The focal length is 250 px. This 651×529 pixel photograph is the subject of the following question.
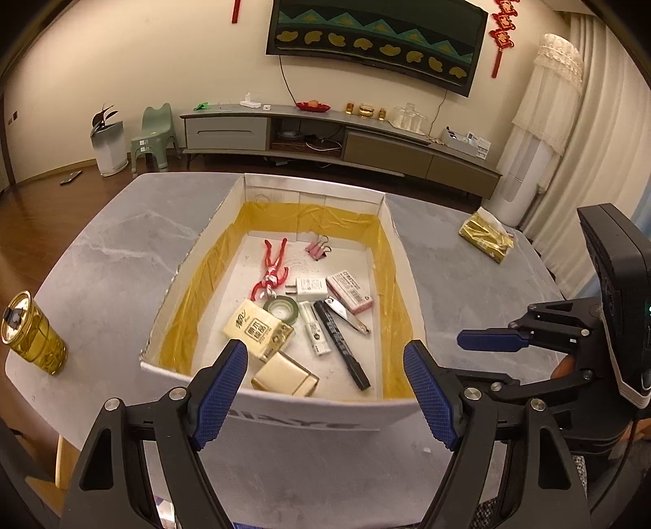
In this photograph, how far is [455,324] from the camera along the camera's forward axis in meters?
0.361

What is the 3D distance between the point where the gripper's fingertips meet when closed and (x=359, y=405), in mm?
61

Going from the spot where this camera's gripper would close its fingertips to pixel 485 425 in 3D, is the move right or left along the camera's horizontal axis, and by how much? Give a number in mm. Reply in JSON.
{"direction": "right", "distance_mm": 50}

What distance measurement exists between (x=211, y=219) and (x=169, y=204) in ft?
1.098

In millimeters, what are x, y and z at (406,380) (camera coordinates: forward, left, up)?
(209, -75, -96)

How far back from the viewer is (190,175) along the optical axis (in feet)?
1.893

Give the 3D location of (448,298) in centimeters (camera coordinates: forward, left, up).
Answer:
(39.9, -21.6, -4.0)

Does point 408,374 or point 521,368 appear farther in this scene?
point 521,368

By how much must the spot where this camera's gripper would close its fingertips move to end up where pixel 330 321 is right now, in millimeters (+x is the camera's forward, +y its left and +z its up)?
(192, -7, -24)

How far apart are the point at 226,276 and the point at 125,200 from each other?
449 millimetres

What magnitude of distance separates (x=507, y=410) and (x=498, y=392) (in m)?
0.058

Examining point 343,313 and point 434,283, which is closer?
point 343,313

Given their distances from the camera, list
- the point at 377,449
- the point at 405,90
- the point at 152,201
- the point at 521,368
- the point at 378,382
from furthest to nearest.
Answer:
1. the point at 405,90
2. the point at 152,201
3. the point at 521,368
4. the point at 378,382
5. the point at 377,449

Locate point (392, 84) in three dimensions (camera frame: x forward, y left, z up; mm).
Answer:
(1334, -471, 1343)

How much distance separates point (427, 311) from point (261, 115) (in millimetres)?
1478

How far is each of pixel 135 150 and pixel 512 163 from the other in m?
2.784

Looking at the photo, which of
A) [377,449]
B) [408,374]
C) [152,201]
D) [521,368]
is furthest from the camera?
[152,201]

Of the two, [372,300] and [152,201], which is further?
[152,201]

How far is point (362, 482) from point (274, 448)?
10.2cm

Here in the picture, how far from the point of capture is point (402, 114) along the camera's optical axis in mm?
1363

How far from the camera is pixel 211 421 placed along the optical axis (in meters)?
0.072

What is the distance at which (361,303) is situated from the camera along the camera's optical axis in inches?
13.63

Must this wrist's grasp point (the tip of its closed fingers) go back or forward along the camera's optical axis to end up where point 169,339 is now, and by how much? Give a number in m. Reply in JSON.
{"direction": "forward", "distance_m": 0.060}

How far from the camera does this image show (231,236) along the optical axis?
1.115ft

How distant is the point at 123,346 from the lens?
25.2cm

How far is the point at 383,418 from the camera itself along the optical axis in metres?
0.190

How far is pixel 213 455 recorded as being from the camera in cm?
19.5
